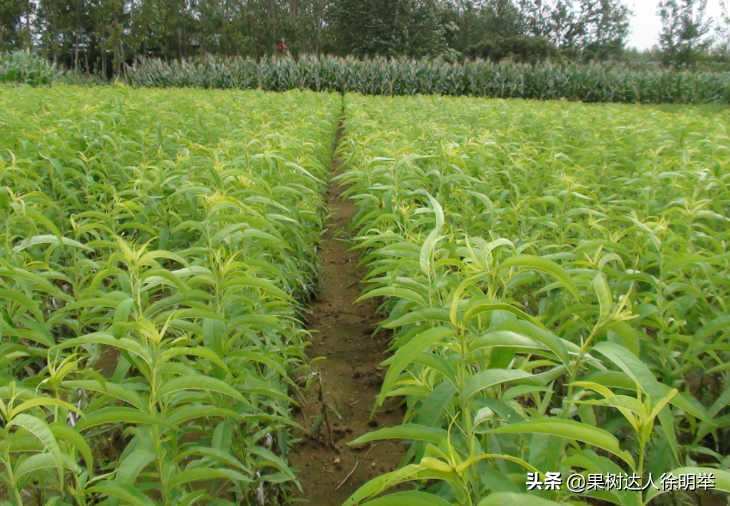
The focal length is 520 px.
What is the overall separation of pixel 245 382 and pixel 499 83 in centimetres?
2274

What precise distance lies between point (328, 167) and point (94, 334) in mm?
4937

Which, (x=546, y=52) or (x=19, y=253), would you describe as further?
(x=546, y=52)

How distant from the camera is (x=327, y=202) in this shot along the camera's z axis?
548 cm

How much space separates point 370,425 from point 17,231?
190 cm

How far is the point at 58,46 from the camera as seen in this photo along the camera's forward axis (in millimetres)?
33781

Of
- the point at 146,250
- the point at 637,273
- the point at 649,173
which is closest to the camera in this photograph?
the point at 637,273

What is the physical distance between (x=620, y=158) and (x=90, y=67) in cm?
4429

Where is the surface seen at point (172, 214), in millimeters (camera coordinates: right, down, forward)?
(-981, -194, 2648)

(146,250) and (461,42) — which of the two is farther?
(461,42)

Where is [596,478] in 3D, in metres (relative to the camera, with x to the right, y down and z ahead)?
(0.50, 0.48, 1.11)

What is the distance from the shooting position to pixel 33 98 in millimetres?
6707

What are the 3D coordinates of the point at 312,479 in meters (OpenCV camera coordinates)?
(-0.21, 0.92, 2.11)

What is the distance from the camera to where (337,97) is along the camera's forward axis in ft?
44.5

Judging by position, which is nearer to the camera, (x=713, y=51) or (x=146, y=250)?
(x=146, y=250)

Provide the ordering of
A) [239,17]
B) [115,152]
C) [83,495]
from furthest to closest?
[239,17], [115,152], [83,495]

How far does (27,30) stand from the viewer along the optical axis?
3262 centimetres

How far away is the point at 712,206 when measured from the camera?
306cm

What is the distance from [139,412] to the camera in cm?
116

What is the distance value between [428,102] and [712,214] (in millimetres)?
9496

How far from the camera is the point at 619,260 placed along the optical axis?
1.95 meters

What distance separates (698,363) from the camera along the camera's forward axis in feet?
5.32

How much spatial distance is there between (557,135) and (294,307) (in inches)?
146
